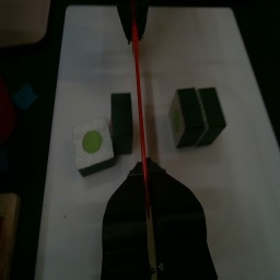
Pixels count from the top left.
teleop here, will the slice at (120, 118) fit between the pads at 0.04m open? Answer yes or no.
yes
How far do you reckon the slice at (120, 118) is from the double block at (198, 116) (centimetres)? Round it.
about 7cm
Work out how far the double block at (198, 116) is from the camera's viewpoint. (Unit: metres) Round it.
about 0.16m
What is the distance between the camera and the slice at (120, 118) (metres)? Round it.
about 0.15m
